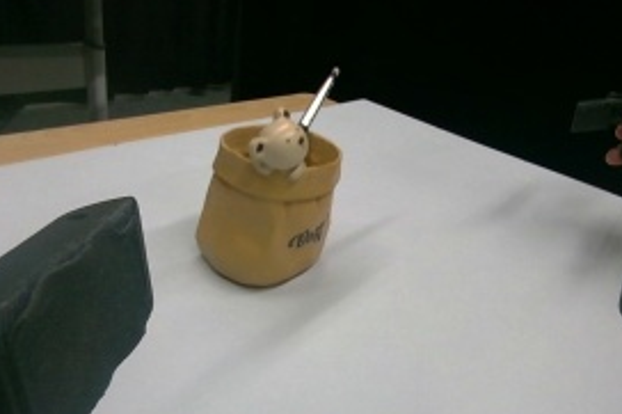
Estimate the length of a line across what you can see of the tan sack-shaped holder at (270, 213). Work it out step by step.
Real size ≈ 7.4 cm
Edge pixels: (206, 194), (327, 219)
Size in pixels = √((327 − 206)² + (219 − 194)²) = 124 px
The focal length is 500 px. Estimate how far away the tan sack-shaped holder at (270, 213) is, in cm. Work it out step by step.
Distance = focal length × real size / size in pixels = 500 × 7.4 / 124 = 29.8 cm
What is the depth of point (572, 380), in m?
0.289
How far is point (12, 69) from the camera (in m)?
1.527
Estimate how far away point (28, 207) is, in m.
0.326
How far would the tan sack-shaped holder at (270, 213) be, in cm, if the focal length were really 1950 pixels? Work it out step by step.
Distance = focal length × real size / size in pixels = 1950 × 7.4 / 124 = 116.4 cm
